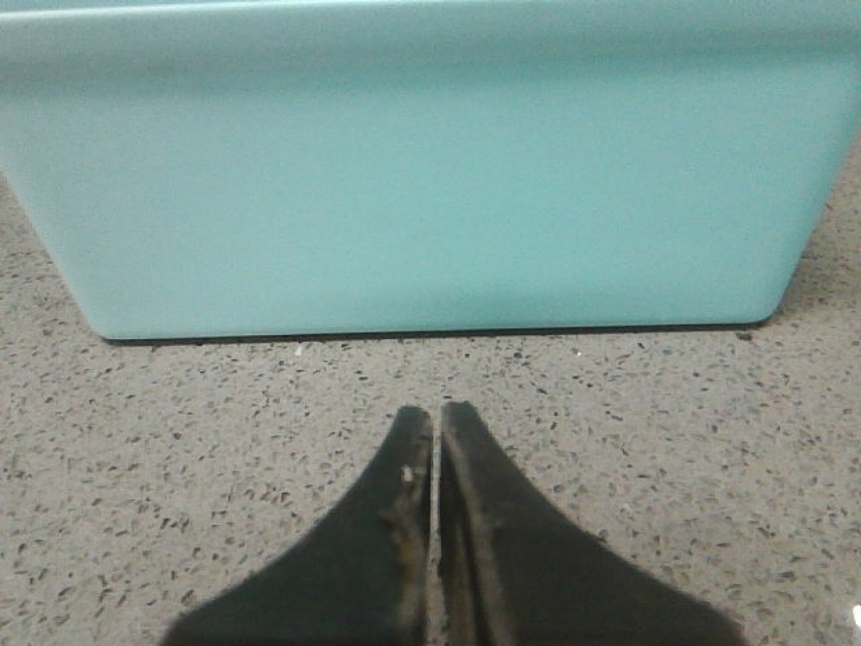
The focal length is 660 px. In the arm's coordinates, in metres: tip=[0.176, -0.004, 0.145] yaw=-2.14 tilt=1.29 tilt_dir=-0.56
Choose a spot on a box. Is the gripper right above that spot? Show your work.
Box: pixel (431, 176)
Going straight down, the gripper lands at: (424, 619)
Offset right in the image ≈ 0.000 m
Offset up in the image ≈ 0.089 m
Image right, in the arm's axes = (cos(yaw), sin(yaw)) = (cos(-2.14), sin(-2.14)) = (-0.539, -0.842)
Image up, in the arm's axes = (-sin(yaw), cos(yaw)) = (0.842, -0.539)
Move = offset right · image right + offset up · image up = 0.000 · (-0.539, -0.842) + 0.089 · (0.842, -0.539) = (0.075, -0.048) m
Goal = tip + move = (0.176, -0.004) + (0.075, -0.048) = (0.251, -0.052) m
Length of the move = √(0.075² + (-0.048)²) = 0.089 m
Lined up (within 0.02 m)? 0.089 ≥ 0.02, so no
